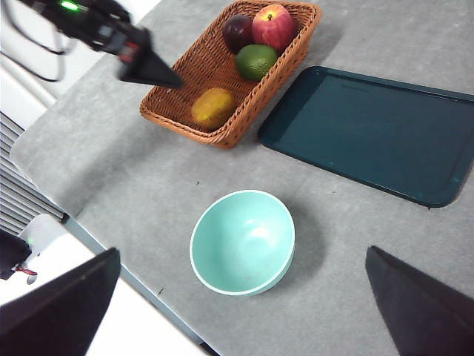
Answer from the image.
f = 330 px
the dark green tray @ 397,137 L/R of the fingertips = Right
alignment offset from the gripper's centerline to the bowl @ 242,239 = Left 0.001 m / down 0.147 m
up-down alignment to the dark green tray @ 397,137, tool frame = Down 0.033 m
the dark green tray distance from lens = 0.419 m
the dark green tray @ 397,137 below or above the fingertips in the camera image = Above
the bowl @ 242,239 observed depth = 0.410 m
